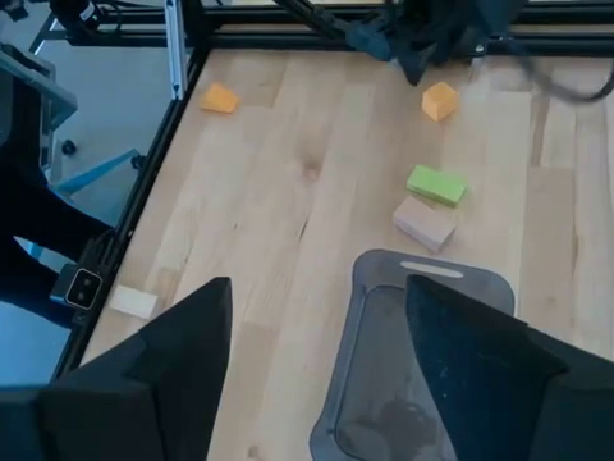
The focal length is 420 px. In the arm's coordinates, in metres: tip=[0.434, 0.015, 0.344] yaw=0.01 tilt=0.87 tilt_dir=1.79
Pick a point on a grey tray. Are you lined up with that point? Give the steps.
Grey tray: pixel (379, 424)
Where the gripper would land if lowered vertically: (374, 411)
Offset right in the image ≈ 0.003 m
Offset up in the image ≈ -0.012 m
Image right, in the arm's axes = (cos(yaw), sin(yaw)) = (cos(0.01), sin(0.01)) = (1.000, 0.010)
Image up, in the arm's axes = (-sin(yaw), cos(yaw)) = (-0.010, 1.000)
Move = offset right × image right + offset up × image up = 0.003 × (1.000, 0.010) + (-0.012) × (-0.010, 1.000) = (0.003, -0.012) m
Target = tip + move = (0.434, 0.015) + (0.003, -0.012) = (0.437, 0.003) m
Length of the move = √(0.003² + (-0.012)²) = 0.012 m
Lined up (within 0.02 m)? 0.012 < 0.02, so yes
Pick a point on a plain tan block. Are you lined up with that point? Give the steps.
Plain tan block: pixel (421, 222)
Where the gripper would land if lowered vertically: (374, 411)
Offset right in the image ≈ 0.071 m
Offset up in the image ≈ 0.194 m
Image right, in the arm's axes = (cos(yaw), sin(yaw)) = (cos(0.01), sin(0.01)) = (1.000, 0.010)
Image up, in the arm's axes = (-sin(yaw), cos(yaw)) = (-0.010, 1.000)
Move = offset right × image right + offset up × image up = 0.071 × (1.000, 0.010) + 0.194 × (-0.010, 1.000) = (0.069, 0.195) m
Target = tip + move = (0.434, 0.015) + (0.069, 0.195) = (0.503, 0.210) m
Length of the move = √(0.069² + 0.195²) = 0.207 m
Lined up (within 0.02 m)? 0.207 ≥ 0.02, so no
